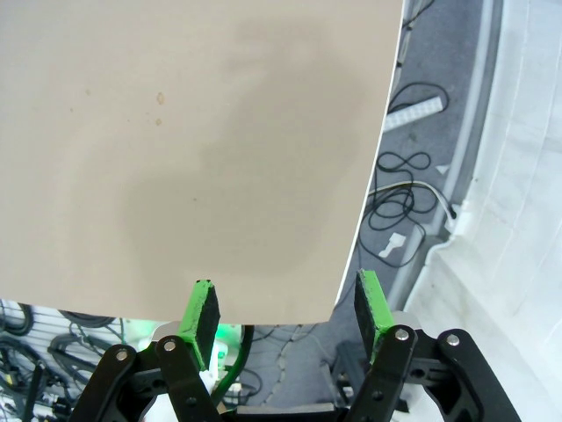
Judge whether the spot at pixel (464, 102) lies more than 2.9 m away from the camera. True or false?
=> false
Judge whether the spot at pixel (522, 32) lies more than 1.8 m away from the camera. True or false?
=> false
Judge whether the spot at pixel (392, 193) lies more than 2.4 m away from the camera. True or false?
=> false
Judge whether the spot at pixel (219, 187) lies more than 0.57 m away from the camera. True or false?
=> false
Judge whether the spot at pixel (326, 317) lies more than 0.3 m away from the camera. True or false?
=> true
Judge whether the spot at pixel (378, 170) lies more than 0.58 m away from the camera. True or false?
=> true
